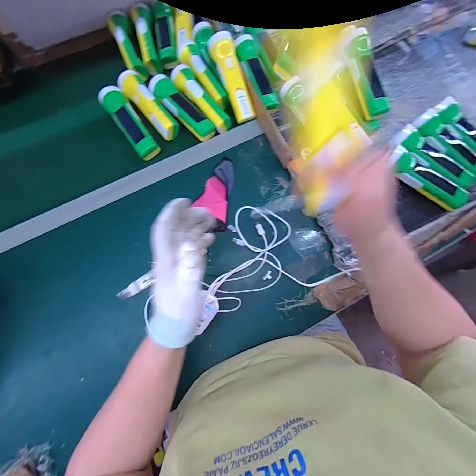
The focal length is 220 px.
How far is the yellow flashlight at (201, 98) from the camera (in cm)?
47.7
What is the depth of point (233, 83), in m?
0.44
